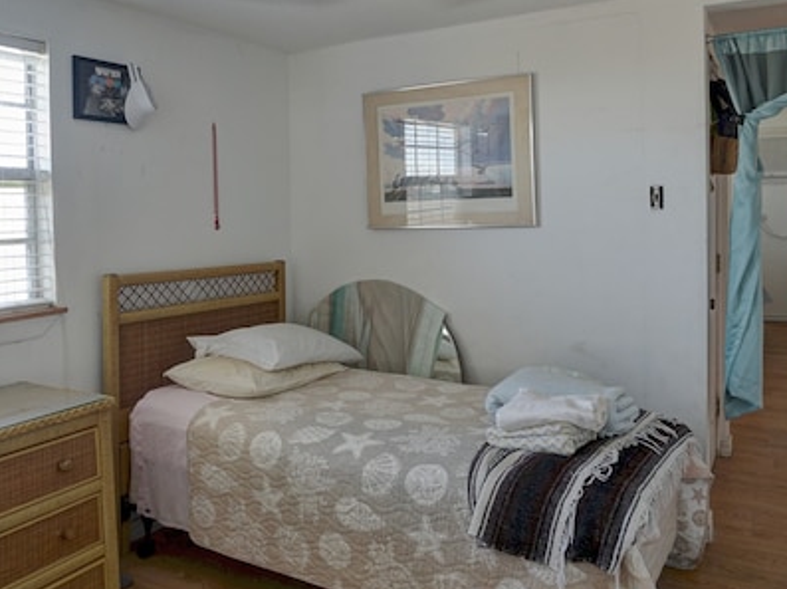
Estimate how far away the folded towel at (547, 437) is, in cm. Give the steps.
Edge pixels: (486, 429), (595, 440)
Real size ≈ 34.8 cm
Apparent size = sqrt((595 - 486)^2 + (440 - 429)^2) = 110 px
Focal length ≈ 650 px
Depth = focal length * real size / apparent size = 650 * 34.8 / 110 = 205.6 cm
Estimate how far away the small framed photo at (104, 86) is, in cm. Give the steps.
Edge pixels: (100, 59), (100, 122)
Real size ≈ 27.3 cm
Apparent size = 122 - 59 = 63 px
Depth = focal length * real size / apparent size = 650 * 27.3 / 63 = 281.7 cm
